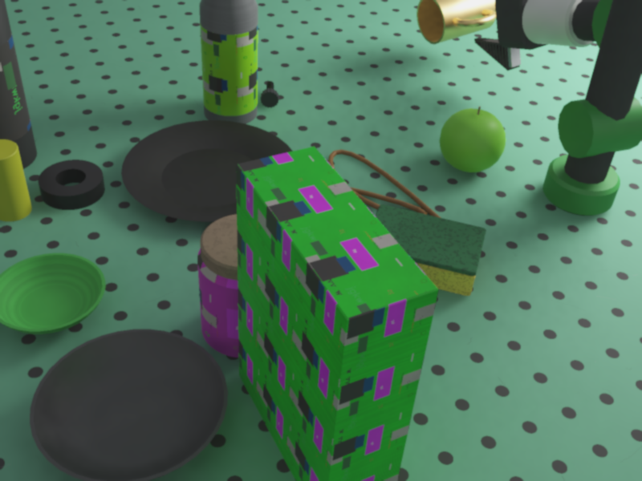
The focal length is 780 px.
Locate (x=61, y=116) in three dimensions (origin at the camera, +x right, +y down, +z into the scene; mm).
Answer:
(-326, -156, 975)

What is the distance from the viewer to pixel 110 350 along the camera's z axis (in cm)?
66.3

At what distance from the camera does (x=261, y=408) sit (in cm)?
63.6

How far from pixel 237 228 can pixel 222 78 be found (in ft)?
1.380

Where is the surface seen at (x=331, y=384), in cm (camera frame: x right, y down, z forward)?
(0.7, 8.8, 47.2)

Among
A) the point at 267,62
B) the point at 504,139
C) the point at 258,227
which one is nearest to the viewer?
the point at 258,227

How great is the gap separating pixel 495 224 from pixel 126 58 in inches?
22.88

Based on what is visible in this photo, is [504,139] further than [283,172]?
Yes

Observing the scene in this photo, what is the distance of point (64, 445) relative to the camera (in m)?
0.598

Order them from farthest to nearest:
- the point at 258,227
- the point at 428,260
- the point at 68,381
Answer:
the point at 428,260
the point at 68,381
the point at 258,227

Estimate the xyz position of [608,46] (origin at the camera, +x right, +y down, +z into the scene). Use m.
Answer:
(0.288, -0.194, 0.778)

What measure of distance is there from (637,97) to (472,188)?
1.190 feet

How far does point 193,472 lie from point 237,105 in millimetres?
503

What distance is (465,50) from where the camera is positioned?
3.884 ft

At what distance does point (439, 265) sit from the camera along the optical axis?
75.3 cm

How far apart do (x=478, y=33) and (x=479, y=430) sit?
2.531 ft

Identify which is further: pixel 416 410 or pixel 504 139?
pixel 504 139

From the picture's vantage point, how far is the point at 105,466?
592mm

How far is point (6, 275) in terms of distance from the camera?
0.723 m

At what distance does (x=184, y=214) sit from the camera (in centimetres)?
81.7

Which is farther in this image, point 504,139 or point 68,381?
point 504,139

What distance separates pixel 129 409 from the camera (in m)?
0.637

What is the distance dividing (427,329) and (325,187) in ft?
0.386
